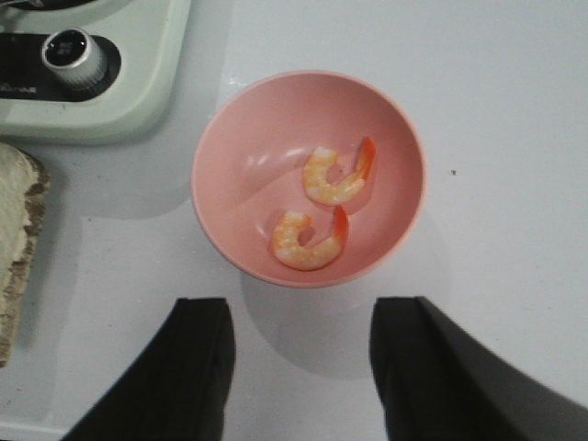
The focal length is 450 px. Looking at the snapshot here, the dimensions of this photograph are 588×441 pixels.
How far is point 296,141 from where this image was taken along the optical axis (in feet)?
1.020

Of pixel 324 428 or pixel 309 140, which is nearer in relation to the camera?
pixel 324 428

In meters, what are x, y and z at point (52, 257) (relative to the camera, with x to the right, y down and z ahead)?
(-0.167, 0.034, 0.320)

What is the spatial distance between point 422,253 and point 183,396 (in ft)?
0.775

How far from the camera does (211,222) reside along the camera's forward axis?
259mm

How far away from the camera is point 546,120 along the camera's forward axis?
0.322 metres

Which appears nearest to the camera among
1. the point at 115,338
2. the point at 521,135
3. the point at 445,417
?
the point at 445,417

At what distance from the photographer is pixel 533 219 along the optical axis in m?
0.298

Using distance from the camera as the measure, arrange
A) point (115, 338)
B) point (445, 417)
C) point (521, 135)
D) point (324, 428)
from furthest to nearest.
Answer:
point (521, 135) → point (115, 338) → point (324, 428) → point (445, 417)

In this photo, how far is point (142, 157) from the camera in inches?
13.40

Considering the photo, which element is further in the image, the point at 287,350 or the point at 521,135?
the point at 521,135

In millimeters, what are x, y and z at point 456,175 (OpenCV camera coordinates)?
(114, -23, 313)

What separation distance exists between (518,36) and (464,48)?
0.042 meters

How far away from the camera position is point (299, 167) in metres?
0.313

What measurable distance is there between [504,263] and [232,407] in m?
0.192

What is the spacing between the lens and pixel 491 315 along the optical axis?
0.280 metres

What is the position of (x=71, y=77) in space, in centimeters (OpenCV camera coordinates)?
(-13.5, -8.1, 28.1)

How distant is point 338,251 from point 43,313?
202 millimetres

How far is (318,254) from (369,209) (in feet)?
0.149

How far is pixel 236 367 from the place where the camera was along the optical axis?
0.931 ft

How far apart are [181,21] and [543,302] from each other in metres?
0.303

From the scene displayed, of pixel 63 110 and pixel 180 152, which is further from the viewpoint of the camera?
pixel 180 152

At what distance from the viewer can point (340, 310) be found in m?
0.290
